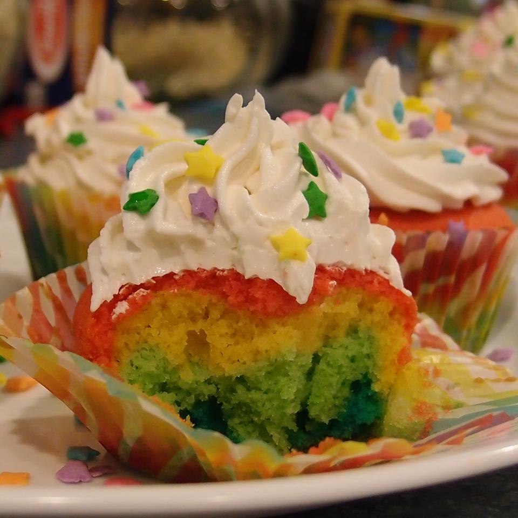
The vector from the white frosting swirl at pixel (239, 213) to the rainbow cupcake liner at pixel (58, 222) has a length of 103 millimeters.
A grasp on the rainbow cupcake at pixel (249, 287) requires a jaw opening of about 68 millimeters.
